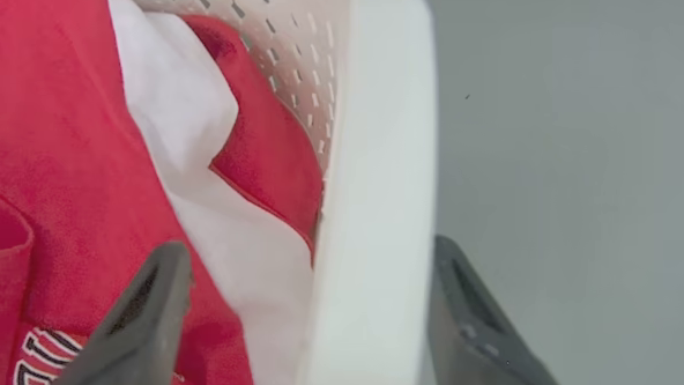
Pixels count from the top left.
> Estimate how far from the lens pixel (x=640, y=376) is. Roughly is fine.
Roughly 21 cm.
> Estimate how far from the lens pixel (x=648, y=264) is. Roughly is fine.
Roughly 22 cm.
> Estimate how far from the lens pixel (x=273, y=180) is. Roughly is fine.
Roughly 17 cm.
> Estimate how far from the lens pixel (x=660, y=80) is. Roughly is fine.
Roughly 22 cm.
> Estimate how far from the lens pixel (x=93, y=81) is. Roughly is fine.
Roughly 16 cm.
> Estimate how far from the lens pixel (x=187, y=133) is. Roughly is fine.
Roughly 16 cm.
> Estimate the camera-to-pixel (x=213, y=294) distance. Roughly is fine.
Roughly 15 cm.
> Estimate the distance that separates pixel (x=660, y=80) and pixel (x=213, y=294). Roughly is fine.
Roughly 18 cm.
